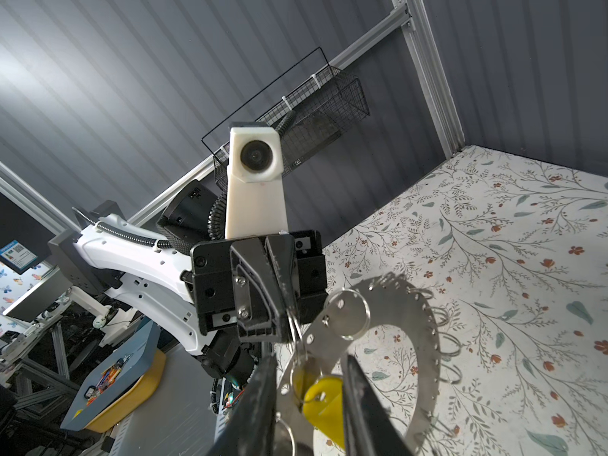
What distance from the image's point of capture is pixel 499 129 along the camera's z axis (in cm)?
61.0

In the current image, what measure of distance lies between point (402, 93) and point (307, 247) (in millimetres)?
679

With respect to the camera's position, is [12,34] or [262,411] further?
[12,34]

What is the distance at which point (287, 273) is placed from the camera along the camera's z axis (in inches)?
5.85

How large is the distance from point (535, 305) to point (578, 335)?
0.174 ft

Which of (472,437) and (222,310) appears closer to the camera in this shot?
(222,310)

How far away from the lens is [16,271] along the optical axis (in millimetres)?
730

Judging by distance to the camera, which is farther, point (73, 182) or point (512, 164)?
point (73, 182)

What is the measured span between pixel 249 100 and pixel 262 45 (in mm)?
119

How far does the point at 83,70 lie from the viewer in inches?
22.64

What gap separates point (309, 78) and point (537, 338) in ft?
2.120

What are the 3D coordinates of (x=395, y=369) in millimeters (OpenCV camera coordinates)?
(148, 214, 415)

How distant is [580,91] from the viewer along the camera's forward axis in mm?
413

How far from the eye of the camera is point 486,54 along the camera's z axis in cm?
52.4

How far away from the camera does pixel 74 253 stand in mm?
363

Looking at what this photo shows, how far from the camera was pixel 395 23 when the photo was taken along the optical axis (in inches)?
24.54

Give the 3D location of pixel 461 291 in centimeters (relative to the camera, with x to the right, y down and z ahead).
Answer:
(27.3, 10.3, 44.0)

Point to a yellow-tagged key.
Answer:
(322,394)
